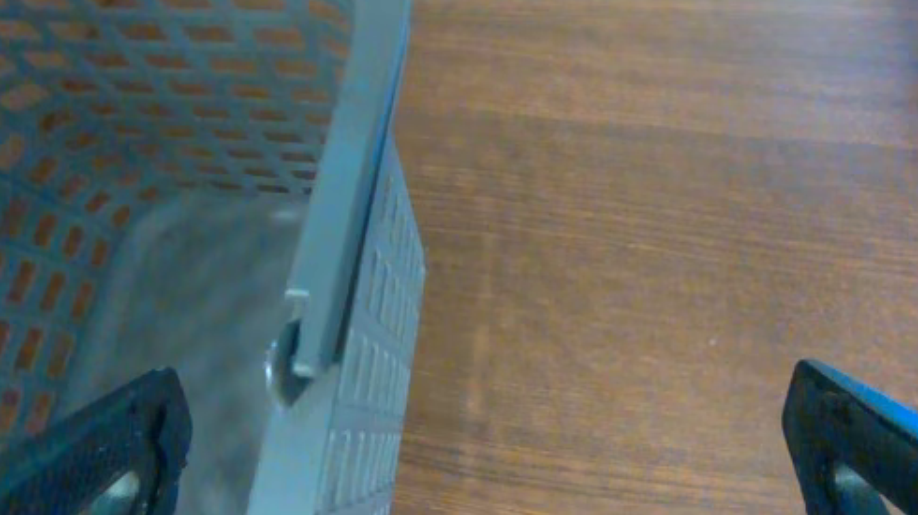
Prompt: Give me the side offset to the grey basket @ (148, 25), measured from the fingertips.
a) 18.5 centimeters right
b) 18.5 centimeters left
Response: b

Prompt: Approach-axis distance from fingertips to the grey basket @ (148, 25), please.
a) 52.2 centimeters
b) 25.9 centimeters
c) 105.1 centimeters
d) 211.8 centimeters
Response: b

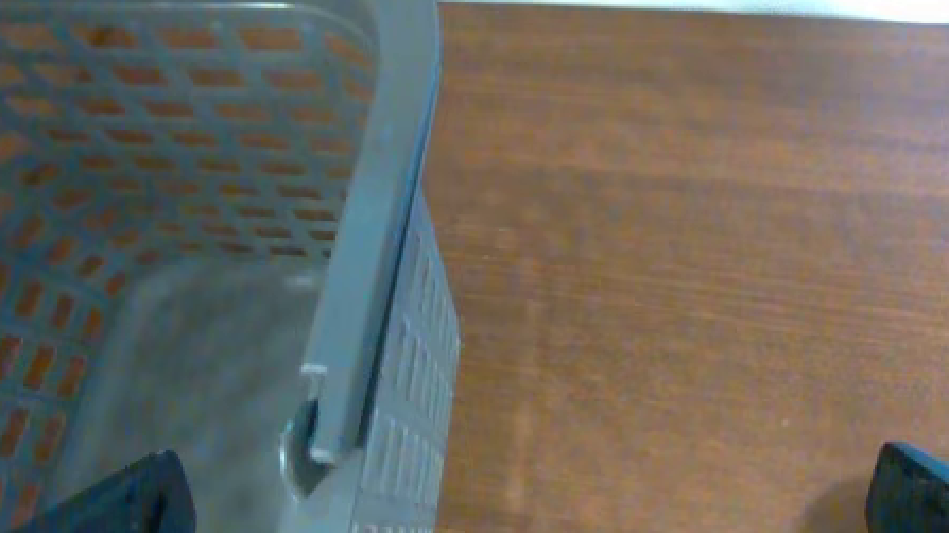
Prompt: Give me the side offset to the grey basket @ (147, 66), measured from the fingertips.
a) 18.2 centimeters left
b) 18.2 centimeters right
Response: a

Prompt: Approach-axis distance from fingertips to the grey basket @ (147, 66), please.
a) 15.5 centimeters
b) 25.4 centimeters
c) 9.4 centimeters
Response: b

